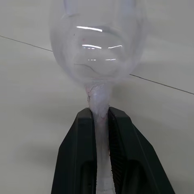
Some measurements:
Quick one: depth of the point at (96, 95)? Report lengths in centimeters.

8.7

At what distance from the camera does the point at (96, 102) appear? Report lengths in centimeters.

8.6

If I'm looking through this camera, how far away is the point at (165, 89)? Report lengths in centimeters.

14.9

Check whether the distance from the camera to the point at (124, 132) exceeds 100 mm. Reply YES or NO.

NO.

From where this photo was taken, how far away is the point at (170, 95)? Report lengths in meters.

0.147

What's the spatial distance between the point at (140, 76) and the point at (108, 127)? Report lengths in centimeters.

8.1

